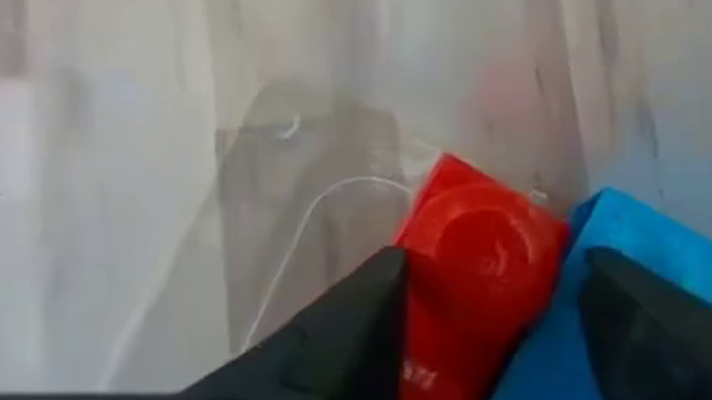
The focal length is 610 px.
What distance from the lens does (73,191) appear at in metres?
0.131

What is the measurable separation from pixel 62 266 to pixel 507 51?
0.326 ft

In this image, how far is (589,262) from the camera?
9.7 centimetres

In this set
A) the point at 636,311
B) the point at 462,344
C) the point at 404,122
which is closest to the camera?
the point at 636,311

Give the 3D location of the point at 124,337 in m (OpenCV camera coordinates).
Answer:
(-0.045, 0.027, 0.128)

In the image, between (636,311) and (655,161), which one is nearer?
(636,311)

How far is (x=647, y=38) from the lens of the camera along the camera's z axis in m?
0.118

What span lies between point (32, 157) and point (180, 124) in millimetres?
30

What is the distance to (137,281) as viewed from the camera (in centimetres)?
12.8

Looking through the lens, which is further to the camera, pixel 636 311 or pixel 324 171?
pixel 324 171

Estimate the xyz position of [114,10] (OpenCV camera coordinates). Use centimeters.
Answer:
(-4.9, -3.9, 13.1)

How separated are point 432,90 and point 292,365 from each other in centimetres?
7.3

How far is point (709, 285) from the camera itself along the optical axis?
0.325 feet

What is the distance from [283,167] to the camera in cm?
12.7

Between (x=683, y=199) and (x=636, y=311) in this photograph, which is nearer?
(x=636, y=311)

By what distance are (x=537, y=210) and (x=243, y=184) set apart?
5.9cm

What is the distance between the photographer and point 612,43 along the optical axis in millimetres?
119

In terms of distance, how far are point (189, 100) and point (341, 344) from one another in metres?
0.077

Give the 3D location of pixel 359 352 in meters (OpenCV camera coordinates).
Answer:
(0.001, 0.017, 0.069)

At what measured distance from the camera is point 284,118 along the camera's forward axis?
0.127 m

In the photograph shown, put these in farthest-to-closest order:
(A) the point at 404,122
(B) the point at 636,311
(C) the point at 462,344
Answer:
(A) the point at 404,122, (C) the point at 462,344, (B) the point at 636,311

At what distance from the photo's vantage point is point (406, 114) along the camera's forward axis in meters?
0.124
